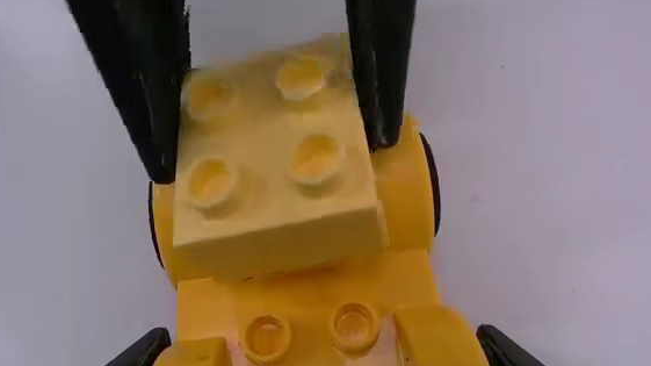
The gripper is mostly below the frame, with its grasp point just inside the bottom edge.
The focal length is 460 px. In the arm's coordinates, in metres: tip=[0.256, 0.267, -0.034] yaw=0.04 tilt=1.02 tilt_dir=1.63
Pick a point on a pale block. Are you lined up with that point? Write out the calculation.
Pale block: at (275, 164)
Spot straight below the gripper: (326, 353)
Error right in the image ≈ -0.006 m
Error up in the image ≈ 0.020 m
Image right, in the arm's axes = (cos(yaw), sin(yaw)) = (cos(0.04), sin(0.04)) = (0.999, 0.040)
Image up, in the arm's axes = (-sin(yaw), cos(yaw)) = (-0.040, 0.999)
Move = error right × image right + error up × image up = -0.006 × (0.999, 0.040) + 0.020 × (-0.040, 0.999) = (-0.007, 0.020) m
Goal = tip + move = (0.256, 0.267) + (-0.007, 0.020) = (0.249, 0.287) m
Length of the move = √((-0.007)² + 0.020²) = 0.021 m
Lined up (within 0.02 m)? 0.021 ≥ 0.02, so no
